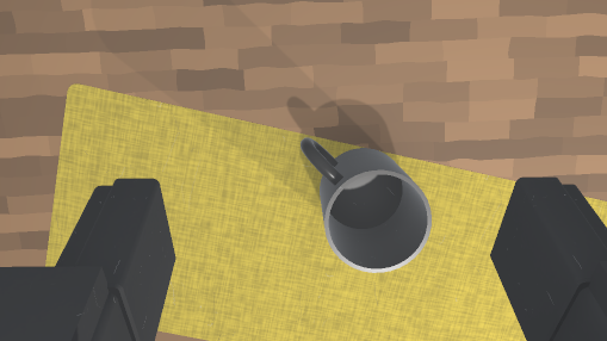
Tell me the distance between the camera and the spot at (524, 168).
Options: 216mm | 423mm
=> 423mm
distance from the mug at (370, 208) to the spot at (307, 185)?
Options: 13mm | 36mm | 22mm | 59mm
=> 59mm
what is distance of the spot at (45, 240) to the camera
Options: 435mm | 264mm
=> 435mm
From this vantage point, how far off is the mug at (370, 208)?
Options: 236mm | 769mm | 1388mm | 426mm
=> 426mm
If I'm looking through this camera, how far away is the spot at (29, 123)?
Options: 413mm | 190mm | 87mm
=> 413mm
